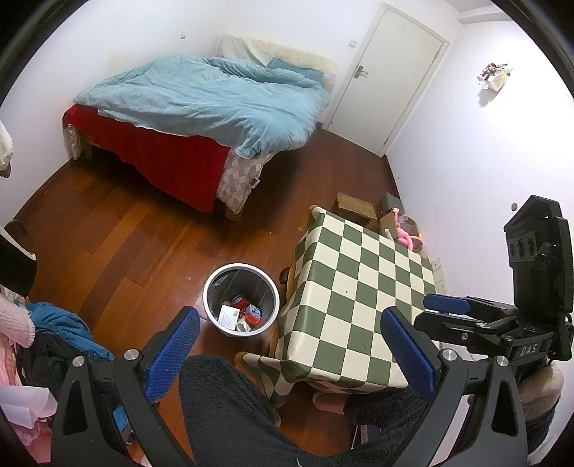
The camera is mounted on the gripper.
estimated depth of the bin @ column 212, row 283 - 68.8 centimeters
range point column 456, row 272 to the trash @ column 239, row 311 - 118.2 centimeters
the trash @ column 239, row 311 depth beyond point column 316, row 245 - 13.1 centimeters
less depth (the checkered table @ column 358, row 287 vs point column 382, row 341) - point column 382, row 341
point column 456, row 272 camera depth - 100.0 centimeters
